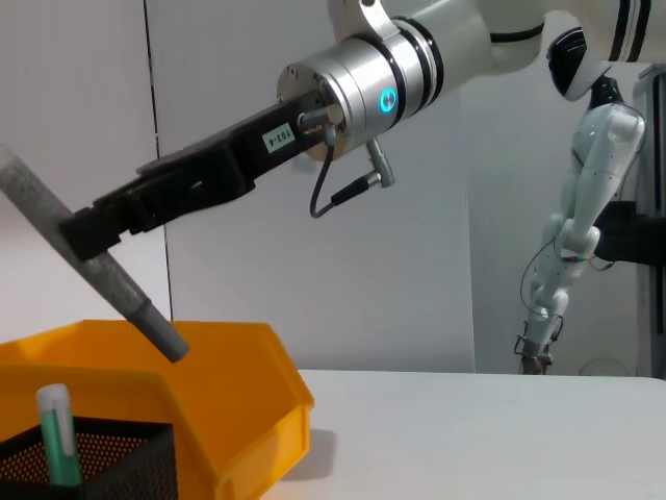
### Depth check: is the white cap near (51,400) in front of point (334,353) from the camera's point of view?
Yes

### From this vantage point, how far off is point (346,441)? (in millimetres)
562 mm

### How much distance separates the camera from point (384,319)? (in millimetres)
802 mm

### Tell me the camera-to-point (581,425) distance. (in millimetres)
568 mm

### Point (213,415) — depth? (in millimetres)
502 mm

